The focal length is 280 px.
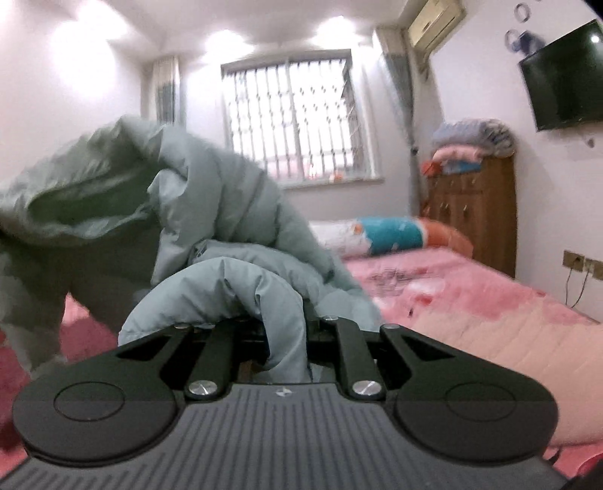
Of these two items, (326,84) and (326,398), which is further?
(326,84)

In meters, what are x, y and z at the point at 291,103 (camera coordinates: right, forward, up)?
(-0.064, 2.485, 1.461)

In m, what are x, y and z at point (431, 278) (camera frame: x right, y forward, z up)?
(0.361, 0.699, -0.070)

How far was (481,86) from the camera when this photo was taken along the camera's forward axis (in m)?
1.394

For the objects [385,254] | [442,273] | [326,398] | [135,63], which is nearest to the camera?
[326,398]

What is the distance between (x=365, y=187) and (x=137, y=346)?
2516 millimetres

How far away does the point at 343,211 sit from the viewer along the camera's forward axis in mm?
2475

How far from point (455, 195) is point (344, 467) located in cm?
208.6

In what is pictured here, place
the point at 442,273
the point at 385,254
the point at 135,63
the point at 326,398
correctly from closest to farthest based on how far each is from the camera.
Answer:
the point at 326,398 < the point at 442,273 < the point at 385,254 < the point at 135,63

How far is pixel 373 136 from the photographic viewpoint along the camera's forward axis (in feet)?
7.631

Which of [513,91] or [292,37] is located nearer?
[513,91]

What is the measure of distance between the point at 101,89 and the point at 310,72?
6.486 ft

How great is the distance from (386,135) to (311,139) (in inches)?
28.07

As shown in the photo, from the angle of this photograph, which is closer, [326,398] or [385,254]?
[326,398]

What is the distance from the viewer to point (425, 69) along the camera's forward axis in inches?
79.45

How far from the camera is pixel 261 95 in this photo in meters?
2.484

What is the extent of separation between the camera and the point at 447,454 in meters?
0.036

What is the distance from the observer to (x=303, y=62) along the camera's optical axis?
7.796ft

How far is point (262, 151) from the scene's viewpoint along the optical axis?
2.596 meters

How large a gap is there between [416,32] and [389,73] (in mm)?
496

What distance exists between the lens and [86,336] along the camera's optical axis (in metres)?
0.463

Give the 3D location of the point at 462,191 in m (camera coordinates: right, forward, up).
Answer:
(1.120, 1.657, 0.414)

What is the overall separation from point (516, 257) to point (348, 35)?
2.427 m
